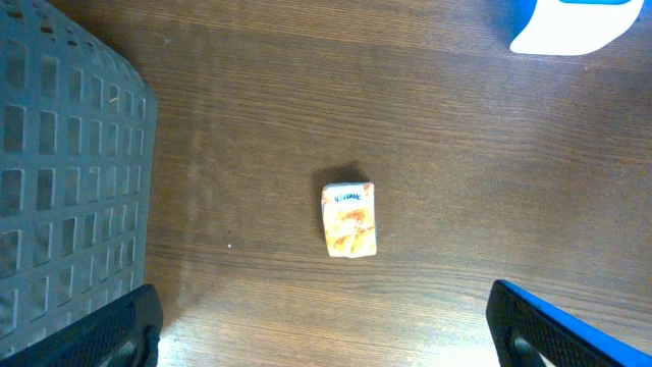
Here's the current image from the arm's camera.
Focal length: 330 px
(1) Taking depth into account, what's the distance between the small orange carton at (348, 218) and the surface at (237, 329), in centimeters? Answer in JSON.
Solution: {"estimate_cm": 18.8}
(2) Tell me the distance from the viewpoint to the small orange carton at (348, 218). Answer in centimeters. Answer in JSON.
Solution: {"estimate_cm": 34.7}
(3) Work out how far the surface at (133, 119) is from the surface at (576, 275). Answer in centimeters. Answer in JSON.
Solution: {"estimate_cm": 49.3}
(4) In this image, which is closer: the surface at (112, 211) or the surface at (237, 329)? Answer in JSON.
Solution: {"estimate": "surface at (112, 211)"}
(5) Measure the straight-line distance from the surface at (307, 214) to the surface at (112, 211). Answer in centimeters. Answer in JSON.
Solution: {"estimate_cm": 18.7}
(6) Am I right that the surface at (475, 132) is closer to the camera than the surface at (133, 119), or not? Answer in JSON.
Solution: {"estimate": false}
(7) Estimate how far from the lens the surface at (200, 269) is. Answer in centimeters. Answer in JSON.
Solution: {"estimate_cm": 38.2}
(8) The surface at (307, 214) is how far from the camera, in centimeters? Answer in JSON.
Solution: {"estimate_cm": 37.4}
